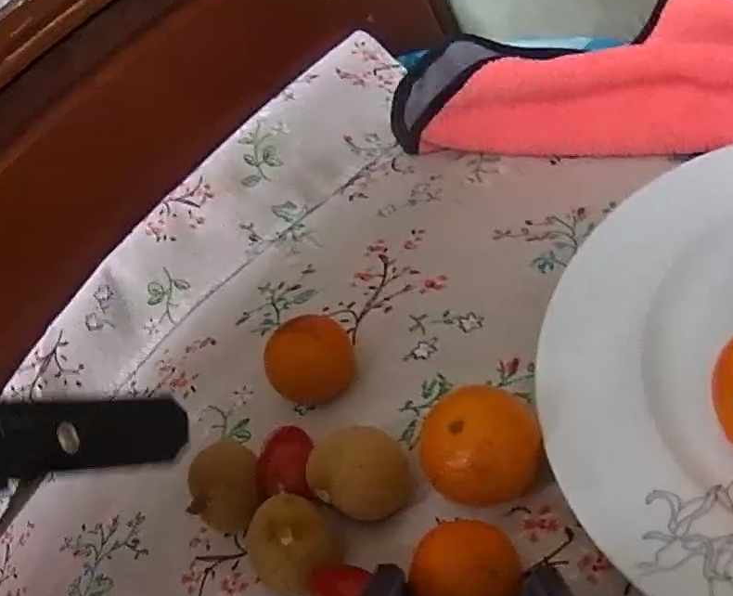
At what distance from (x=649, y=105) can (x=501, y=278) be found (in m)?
0.103

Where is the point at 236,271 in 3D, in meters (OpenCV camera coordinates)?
(-0.067, -0.015, 0.351)

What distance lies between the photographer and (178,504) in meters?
0.243

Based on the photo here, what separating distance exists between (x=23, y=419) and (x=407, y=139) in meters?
0.273

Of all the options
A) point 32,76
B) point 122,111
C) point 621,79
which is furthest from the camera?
point 122,111

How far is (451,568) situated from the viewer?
129 millimetres

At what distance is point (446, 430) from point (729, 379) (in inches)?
2.88

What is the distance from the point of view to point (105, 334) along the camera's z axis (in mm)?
334

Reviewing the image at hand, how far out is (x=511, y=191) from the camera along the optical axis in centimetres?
29.5

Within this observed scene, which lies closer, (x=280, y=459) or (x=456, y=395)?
(x=456, y=395)

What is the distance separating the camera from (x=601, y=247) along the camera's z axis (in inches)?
8.74

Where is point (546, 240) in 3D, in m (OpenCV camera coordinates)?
(0.068, -0.023, 0.258)

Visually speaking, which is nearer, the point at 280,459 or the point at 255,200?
the point at 280,459

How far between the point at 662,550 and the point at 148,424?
13.0 centimetres

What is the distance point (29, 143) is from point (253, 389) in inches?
7.22

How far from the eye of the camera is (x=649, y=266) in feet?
0.693

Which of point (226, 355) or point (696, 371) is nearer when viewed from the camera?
point (696, 371)

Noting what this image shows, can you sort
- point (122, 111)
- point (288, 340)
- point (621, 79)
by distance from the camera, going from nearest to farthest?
point (288, 340) → point (621, 79) → point (122, 111)

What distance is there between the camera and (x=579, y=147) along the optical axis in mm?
290

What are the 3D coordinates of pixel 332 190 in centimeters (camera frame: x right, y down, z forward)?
(-1.9, -5.8, 36.9)

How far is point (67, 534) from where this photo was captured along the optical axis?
0.267 m

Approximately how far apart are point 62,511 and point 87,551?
37mm

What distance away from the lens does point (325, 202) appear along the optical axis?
364mm
